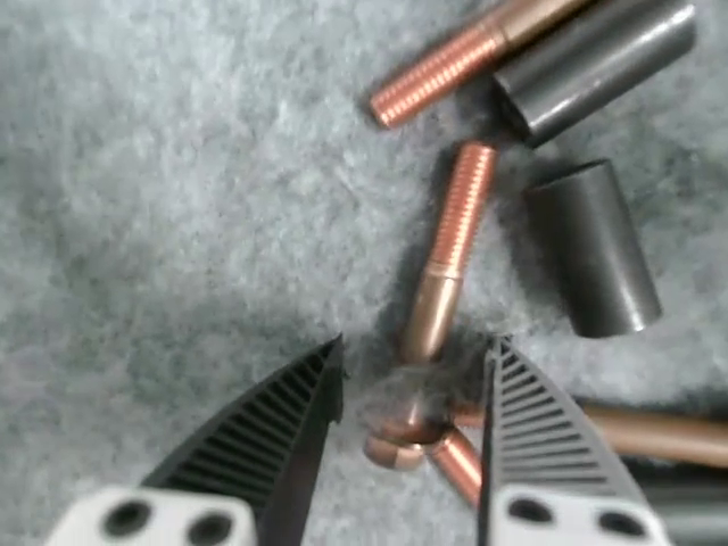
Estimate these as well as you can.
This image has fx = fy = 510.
The range from the camera to the loose dark sleeve at column 590, row 250 is 10.2 centimeters.
In camera coordinates, the spot at pixel column 329, row 263 has a depth of 12.2 centimeters.
Of the spot at pixel column 623, row 303 and the spot at pixel column 216, row 232, the camera is farther from the spot at pixel column 216, row 232.
From where the picture was taken, the copper bolt at column 437, row 286 is about 11.3 centimeters away.
In this image, the depth of the spot at pixel column 588, row 140 is roughly 10.9 centimeters.
